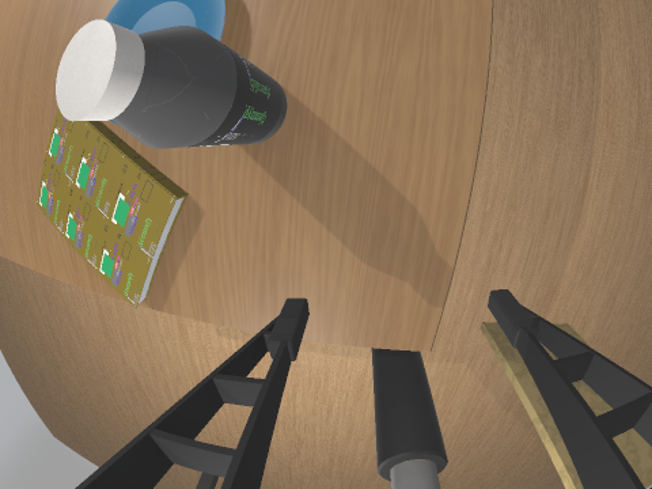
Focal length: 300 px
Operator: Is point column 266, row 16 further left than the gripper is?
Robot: yes
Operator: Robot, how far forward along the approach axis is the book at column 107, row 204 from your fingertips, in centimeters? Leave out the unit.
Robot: 10.0
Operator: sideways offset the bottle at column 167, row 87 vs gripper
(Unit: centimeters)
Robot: 7.5 left
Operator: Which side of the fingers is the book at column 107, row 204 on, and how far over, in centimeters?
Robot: 23.2 left
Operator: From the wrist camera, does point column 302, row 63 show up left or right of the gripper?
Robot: left
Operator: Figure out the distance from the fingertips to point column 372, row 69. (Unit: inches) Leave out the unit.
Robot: 6.3
